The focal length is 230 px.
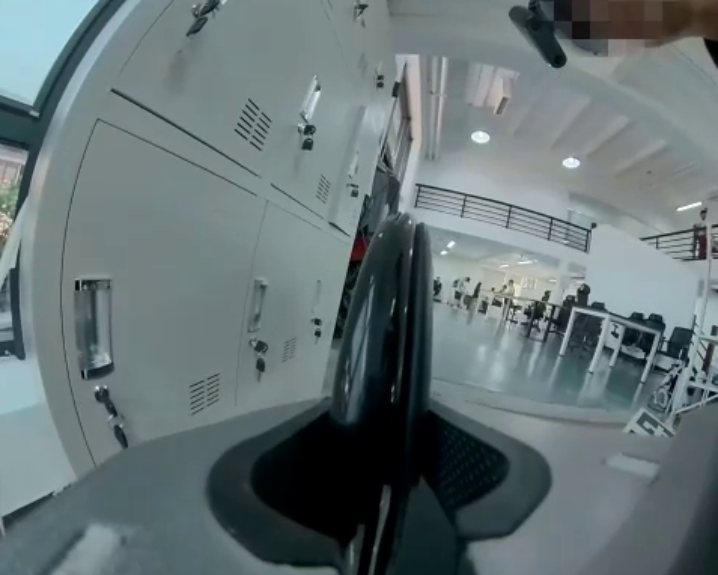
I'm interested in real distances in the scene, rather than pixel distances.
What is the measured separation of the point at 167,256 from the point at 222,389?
26.0 cm

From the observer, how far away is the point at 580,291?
2.947 m

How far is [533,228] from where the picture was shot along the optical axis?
6.063m

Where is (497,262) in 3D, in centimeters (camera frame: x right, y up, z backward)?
(452.5, 81.8, -669.9)

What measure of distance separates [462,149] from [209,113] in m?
8.200

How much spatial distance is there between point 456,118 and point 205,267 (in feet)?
24.247

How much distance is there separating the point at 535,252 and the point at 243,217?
8.315m

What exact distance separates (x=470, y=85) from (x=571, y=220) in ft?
17.860

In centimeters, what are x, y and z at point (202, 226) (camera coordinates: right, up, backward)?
(-20.9, 8.0, -26.8)

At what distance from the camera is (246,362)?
1.395ft

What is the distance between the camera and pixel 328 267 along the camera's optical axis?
744mm

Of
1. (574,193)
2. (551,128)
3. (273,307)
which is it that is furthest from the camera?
(574,193)

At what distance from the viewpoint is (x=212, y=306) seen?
1.047 ft

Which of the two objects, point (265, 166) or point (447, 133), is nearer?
point (265, 166)

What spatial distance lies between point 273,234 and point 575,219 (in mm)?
9233

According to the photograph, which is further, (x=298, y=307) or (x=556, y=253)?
(x=556, y=253)

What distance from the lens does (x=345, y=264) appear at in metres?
0.912

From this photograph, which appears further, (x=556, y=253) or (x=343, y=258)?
(x=556, y=253)

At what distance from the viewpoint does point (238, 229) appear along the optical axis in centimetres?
33.4

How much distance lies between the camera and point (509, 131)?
5.408 meters

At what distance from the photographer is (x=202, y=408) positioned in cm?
32.1

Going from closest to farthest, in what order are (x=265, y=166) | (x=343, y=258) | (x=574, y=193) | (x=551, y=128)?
(x=265, y=166) → (x=343, y=258) → (x=551, y=128) → (x=574, y=193)

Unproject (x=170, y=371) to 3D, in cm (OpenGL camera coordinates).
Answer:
(-26.0, -11.4, -25.6)
